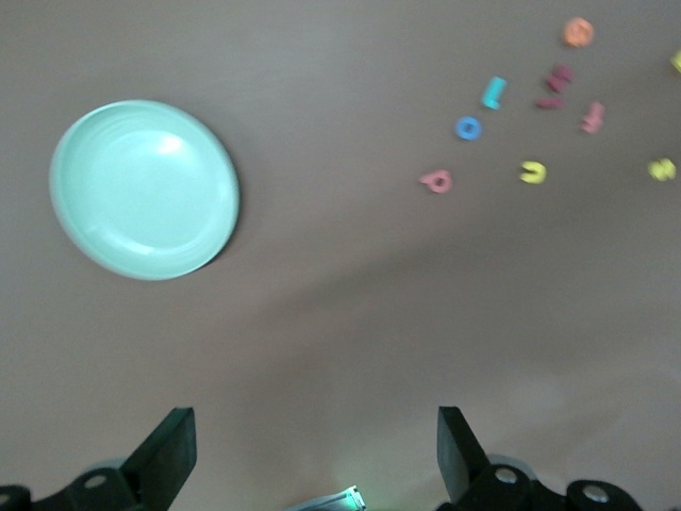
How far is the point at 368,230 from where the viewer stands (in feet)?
1.681

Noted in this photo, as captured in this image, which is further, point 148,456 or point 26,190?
point 26,190

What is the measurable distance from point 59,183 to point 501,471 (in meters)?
0.511

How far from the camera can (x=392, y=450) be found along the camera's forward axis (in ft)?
2.006

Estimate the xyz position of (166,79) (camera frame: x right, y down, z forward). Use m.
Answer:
(-0.194, -0.198, 0.448)

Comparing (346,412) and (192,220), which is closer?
(192,220)

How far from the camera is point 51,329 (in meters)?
0.520

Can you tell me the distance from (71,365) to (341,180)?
0.426m

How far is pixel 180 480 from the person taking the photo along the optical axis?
13.7cm

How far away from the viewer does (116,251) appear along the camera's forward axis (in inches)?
19.07

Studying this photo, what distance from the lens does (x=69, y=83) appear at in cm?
44.2

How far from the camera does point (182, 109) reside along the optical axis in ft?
1.502

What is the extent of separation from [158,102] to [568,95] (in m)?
0.474

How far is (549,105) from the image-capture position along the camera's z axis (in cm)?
48.2

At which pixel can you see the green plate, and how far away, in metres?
[145,188], 0.475 metres

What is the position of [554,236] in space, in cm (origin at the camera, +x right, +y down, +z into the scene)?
(27.4, -3.0, 53.4)

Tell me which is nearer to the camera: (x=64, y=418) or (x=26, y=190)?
(x=26, y=190)

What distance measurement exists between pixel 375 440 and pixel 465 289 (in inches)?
10.26
